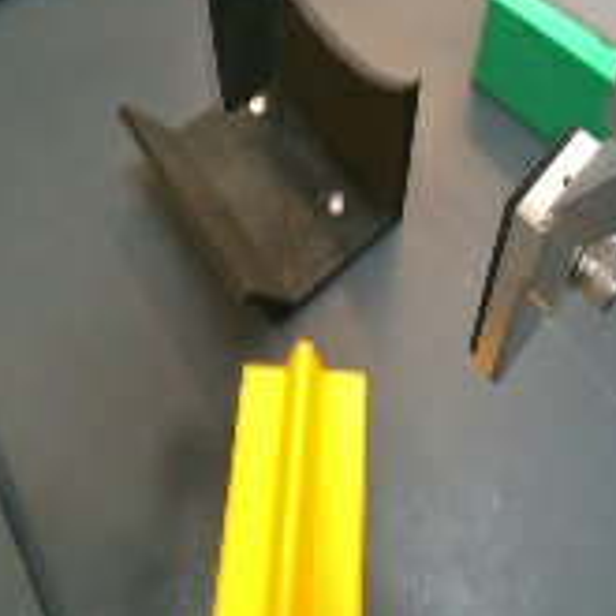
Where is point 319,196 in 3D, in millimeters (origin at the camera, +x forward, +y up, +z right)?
(329, 47, 7)

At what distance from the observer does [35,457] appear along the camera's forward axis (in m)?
0.274

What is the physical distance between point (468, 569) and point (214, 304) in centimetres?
15.8

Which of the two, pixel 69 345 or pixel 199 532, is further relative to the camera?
pixel 69 345

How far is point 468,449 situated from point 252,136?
185 millimetres

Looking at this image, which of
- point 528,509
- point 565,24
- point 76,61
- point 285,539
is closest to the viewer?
point 285,539

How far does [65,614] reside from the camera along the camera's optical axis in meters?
0.245

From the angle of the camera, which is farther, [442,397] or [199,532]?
[442,397]

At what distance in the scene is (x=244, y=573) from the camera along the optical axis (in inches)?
8.41

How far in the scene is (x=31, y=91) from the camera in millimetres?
379

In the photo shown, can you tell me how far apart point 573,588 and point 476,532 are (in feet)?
0.142

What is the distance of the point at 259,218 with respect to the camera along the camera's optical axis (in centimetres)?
32.3

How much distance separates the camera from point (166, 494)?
0.870 ft

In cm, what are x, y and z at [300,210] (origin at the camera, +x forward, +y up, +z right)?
(32.5, 4.0, -0.4)

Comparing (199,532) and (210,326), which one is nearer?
(199,532)

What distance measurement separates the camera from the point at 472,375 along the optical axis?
28.7 cm

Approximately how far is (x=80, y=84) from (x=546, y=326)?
0.307 meters

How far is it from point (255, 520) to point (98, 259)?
0.158 metres

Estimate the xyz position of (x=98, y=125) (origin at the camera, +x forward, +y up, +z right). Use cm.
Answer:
(36.5, 8.5, -12.9)

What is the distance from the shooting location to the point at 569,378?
28.5 centimetres

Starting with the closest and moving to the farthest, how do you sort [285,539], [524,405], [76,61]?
[285,539] → [524,405] → [76,61]

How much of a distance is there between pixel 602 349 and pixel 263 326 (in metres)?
0.175

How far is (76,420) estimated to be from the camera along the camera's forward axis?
28.1 cm
